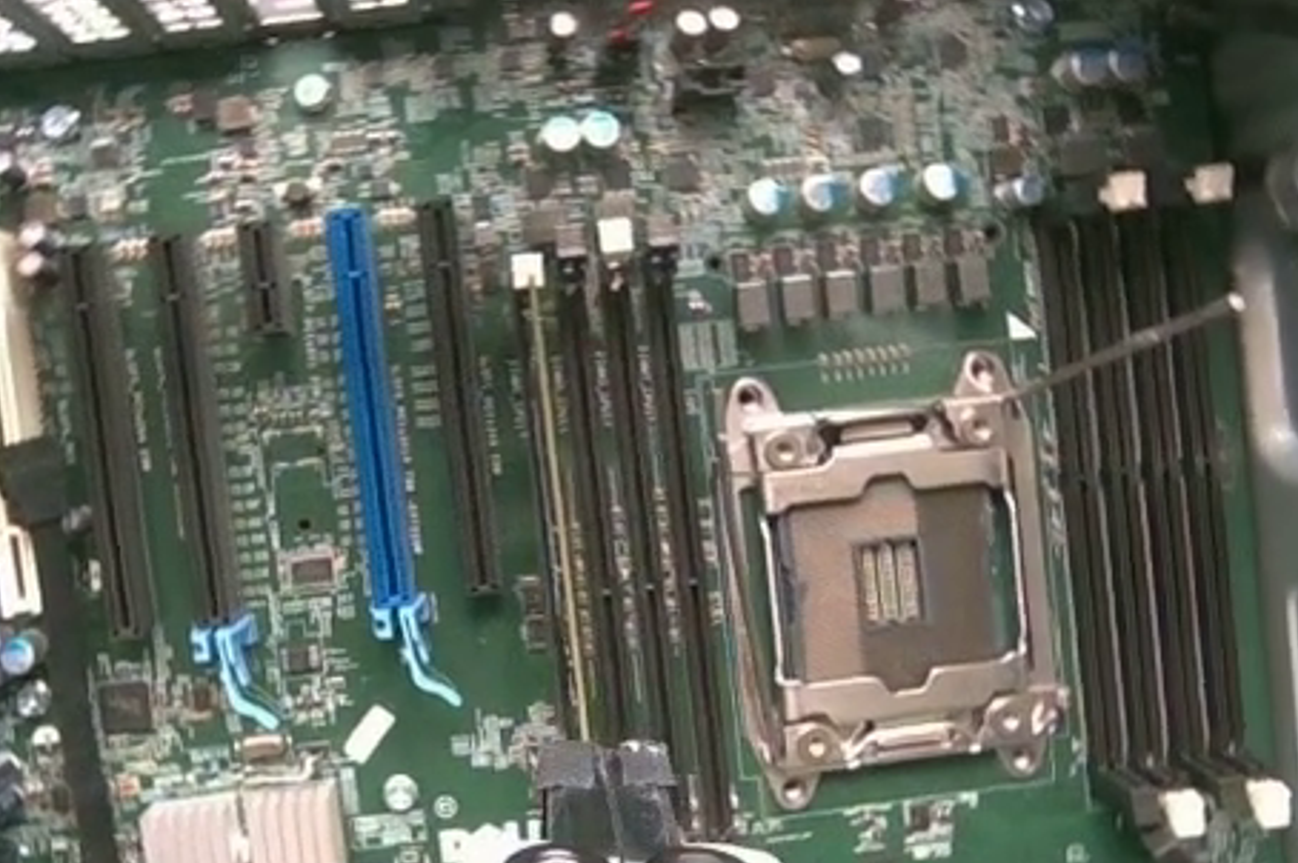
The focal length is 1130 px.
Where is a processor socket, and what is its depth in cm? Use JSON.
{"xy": [890, 607], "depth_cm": 27.0}
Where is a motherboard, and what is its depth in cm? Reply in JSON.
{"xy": [401, 530], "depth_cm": 26.0}
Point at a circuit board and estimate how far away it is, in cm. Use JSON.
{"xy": [224, 152], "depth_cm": 26.5}
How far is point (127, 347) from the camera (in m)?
0.266
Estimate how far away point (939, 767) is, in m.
0.274
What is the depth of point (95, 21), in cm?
23.8
